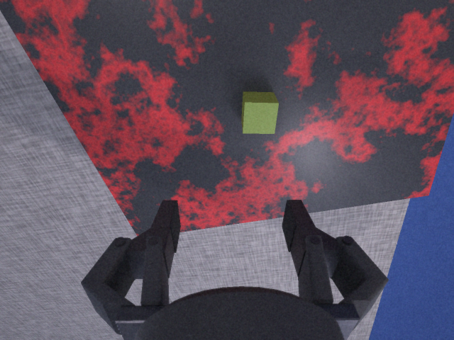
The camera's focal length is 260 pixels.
How far should I advance the hand so its fingertips are level with the cube? A rough figure will do. Don't use digits.
eleven centimetres
Does the cube appear on the left or right relative to the tool tip?
right
Is the gripper going to be short of the spot at column 375, row 93 even after moving 34 centimetres in the direction it points?
no
How far away along the pointing direction is the spot at column 323, row 109 from the gripper fingertips? A rough figure will do. Don't use digits.
fourteen centimetres
Euclidean distance, fingertips → the spot at column 127, row 4? A rough figure will do. Don't use digits.
nineteen centimetres
Tell me the sideways offset of the spot at column 323, row 109 relative to the end effector. A rough figure will do. Don't use digits.
right ten centimetres
Please say if the spot at column 375, row 93 is on the left or right of the tool.
right
